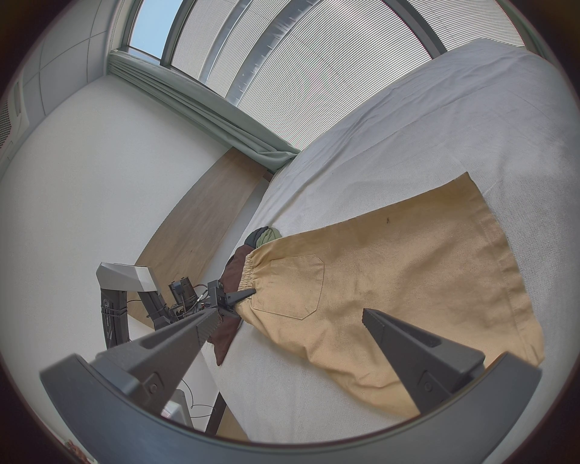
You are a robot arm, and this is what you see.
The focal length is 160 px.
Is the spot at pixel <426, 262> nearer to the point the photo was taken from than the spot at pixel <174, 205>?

yes

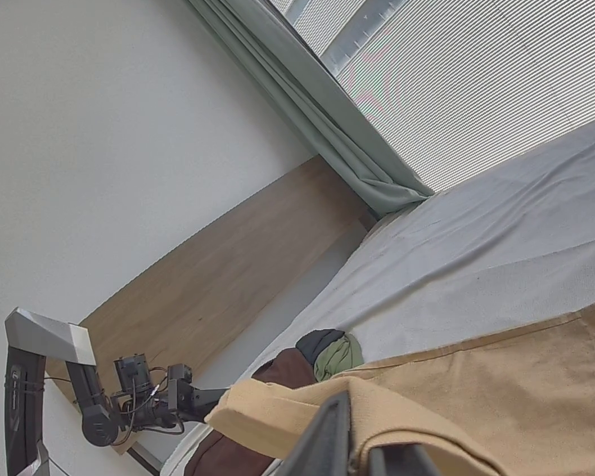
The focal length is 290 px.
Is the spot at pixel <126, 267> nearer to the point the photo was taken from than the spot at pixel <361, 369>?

no

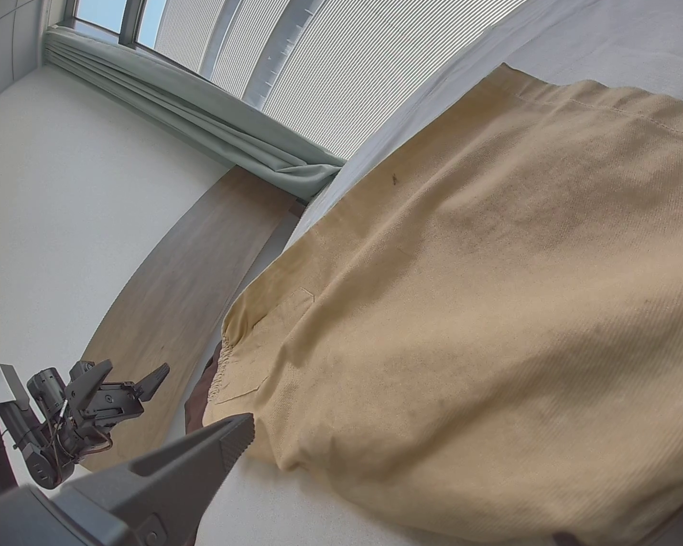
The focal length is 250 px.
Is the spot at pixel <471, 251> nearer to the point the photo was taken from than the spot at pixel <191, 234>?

yes

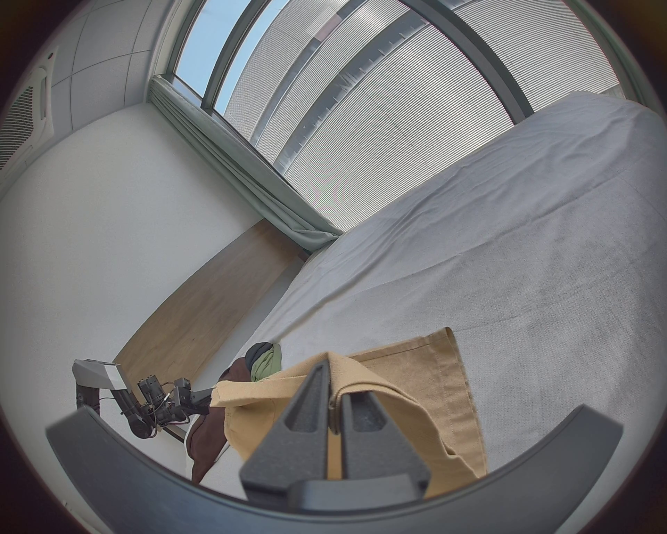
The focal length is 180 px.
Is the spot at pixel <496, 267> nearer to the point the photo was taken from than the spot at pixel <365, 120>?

yes

